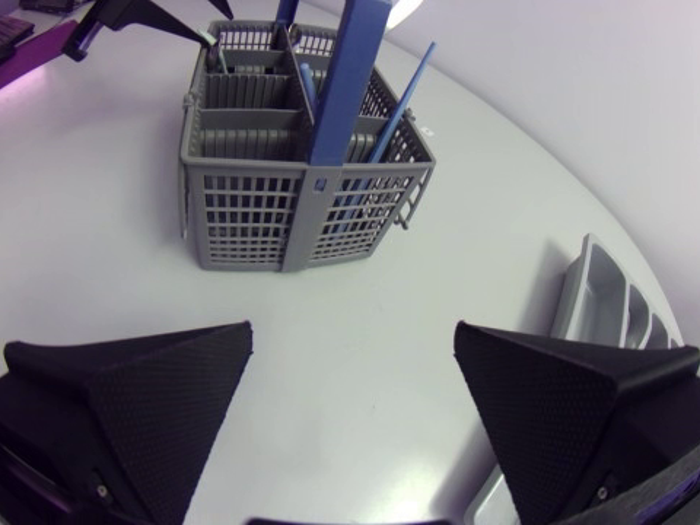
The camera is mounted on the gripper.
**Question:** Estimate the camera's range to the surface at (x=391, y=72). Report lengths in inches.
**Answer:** 20.7 inches.

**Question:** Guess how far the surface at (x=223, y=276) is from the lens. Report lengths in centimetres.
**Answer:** 24.4 centimetres.

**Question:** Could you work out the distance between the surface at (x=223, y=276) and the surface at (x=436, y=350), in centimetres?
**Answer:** 18.2 centimetres.

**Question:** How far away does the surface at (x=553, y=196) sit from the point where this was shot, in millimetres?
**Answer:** 467 millimetres.

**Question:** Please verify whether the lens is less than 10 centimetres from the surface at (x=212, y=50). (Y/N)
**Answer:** N.

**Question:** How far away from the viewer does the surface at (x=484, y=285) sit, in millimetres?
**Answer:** 318 millimetres.

